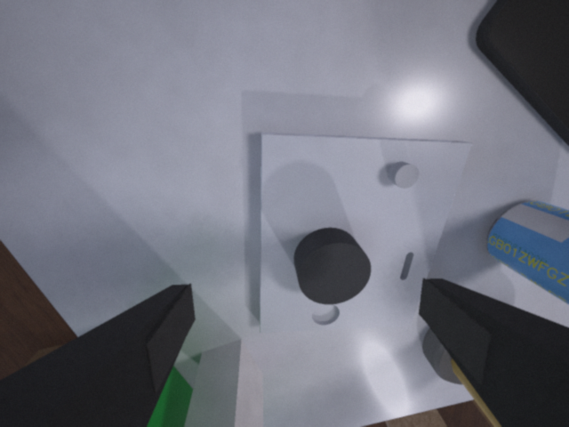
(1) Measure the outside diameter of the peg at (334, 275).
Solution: around 4.7 centimeters
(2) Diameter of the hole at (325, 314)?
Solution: around 2.2 centimeters
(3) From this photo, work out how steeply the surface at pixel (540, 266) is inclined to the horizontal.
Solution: around 90°
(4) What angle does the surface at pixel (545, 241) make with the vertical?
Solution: around 0°
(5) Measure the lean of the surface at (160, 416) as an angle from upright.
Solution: around 10°
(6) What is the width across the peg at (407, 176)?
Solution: around 1.5 centimeters
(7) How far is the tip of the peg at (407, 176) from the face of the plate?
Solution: around 0.9 centimeters
